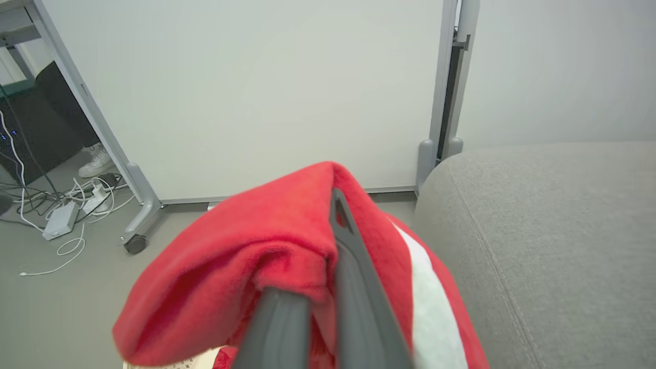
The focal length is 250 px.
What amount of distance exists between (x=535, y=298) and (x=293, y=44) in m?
0.635

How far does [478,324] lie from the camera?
0.805 feet

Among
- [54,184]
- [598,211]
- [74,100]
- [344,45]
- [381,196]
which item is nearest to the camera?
[598,211]

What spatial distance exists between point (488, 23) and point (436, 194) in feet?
1.409

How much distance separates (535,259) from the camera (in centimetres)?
24.3

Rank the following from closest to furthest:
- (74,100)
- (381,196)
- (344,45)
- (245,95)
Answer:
(344,45) < (245,95) < (381,196) < (74,100)

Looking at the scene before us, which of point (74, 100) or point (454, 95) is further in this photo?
point (74, 100)

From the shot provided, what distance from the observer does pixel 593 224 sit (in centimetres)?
25.2

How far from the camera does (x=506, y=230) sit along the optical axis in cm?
28.2

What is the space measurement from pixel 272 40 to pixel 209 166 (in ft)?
1.448

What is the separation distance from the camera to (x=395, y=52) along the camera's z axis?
590 mm

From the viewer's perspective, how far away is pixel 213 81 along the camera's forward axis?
657mm

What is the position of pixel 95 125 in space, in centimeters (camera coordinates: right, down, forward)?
(-71.9, -17.8, 75.3)

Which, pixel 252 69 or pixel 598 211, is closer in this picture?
pixel 598 211

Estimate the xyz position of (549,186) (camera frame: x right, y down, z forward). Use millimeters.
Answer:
(290, 5, 314)

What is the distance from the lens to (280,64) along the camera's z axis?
2.043ft

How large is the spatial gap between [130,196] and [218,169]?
61.6 cm

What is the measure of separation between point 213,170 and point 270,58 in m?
0.411

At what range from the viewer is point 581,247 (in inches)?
9.28

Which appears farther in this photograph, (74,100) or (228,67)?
(74,100)

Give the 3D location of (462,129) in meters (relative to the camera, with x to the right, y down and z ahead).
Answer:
(0.378, -0.147, 0.689)

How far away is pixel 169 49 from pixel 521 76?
87.6cm

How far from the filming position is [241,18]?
57.1 cm
